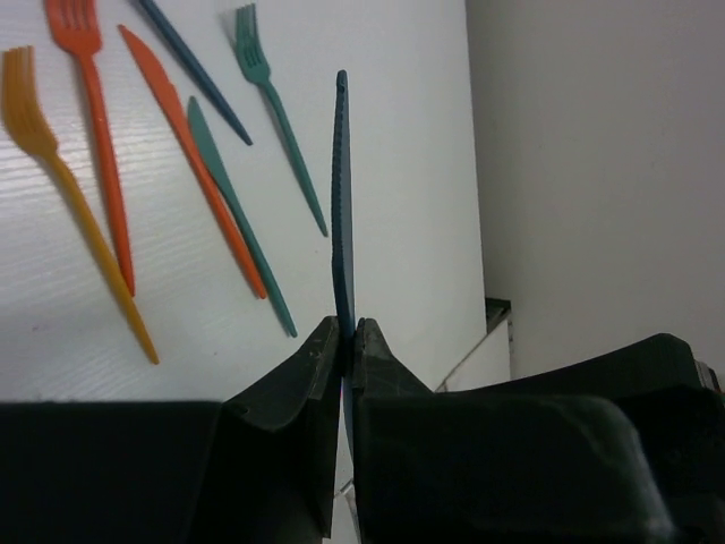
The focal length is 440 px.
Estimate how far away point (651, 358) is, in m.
0.15
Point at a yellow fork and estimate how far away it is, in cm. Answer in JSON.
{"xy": [26, 125], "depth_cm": 20.9}
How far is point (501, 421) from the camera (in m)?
0.03
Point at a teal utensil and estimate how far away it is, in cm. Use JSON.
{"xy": [199, 129], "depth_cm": 27.9}
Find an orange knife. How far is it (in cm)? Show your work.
Position in the image: (154, 74)
Edge pixels: (134, 34), (265, 291)
Apparent span = sqrt((265 - 134)**2 + (291 - 34)**2) = 288 px
Real span ~ 17.8 cm
Distance = focal length * real span / apparent span = 440 * 17.8 / 288 = 27.2 cm
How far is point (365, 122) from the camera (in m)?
0.40
